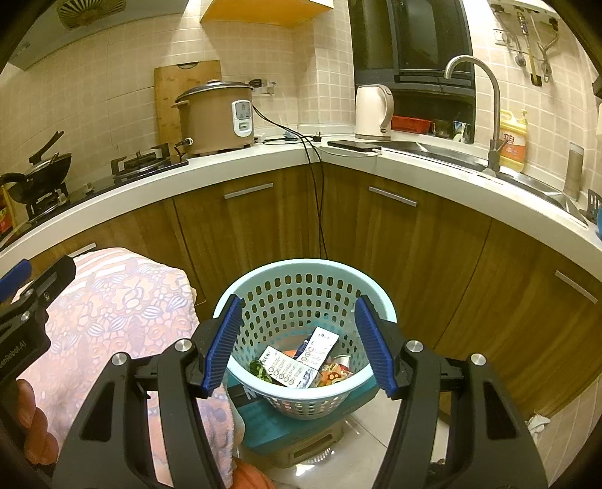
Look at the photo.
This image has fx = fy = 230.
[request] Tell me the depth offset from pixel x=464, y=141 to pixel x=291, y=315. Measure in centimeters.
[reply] -25.0 cm
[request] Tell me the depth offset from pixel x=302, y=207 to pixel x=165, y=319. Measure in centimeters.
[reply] -47.8 cm
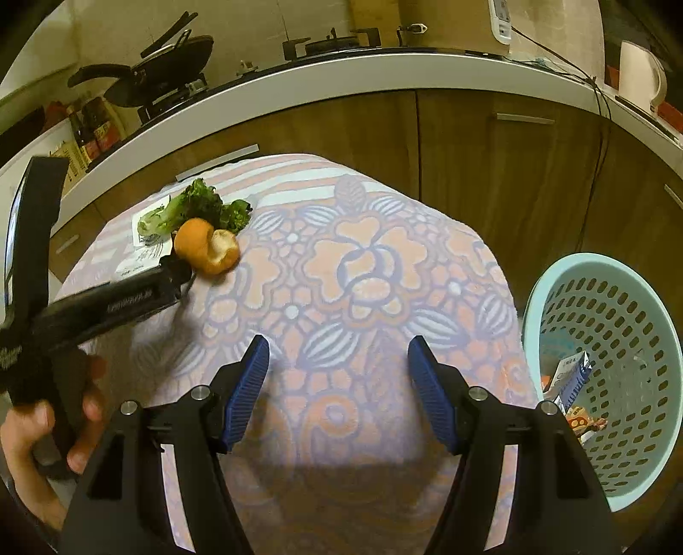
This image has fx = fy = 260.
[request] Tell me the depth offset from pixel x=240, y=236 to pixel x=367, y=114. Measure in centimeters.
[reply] 10.2 cm
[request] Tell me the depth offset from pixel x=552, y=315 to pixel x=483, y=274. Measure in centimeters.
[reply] -9.1 cm
